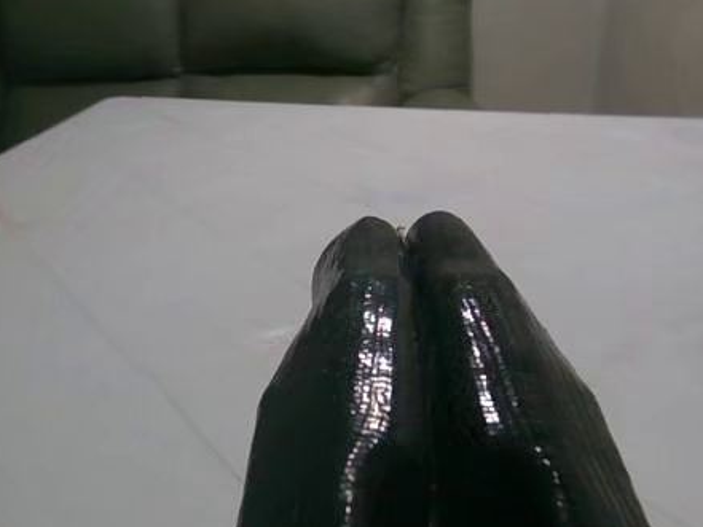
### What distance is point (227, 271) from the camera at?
Relative to the camera, point (227, 271) sits at a depth of 0.424 meters.

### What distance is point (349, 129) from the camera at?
Relative to the camera, point (349, 129) sits at a depth of 0.820 meters.

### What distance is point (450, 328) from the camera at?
Relative to the camera, point (450, 328) sits at a depth of 0.071 meters.

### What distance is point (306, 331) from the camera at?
Relative to the camera, point (306, 331) sits at a depth of 0.072 meters.

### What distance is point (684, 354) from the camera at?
Relative to the camera, point (684, 354) sits at a depth of 0.345 meters.

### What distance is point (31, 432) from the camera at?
Relative to the camera, point (31, 432) sits at a depth of 0.295 meters.

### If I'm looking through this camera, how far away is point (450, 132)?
Along the camera's viewing axis, point (450, 132) is 0.826 meters out.

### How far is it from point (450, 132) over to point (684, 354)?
Between point (450, 132) and point (684, 354), the distance is 0.529 meters.

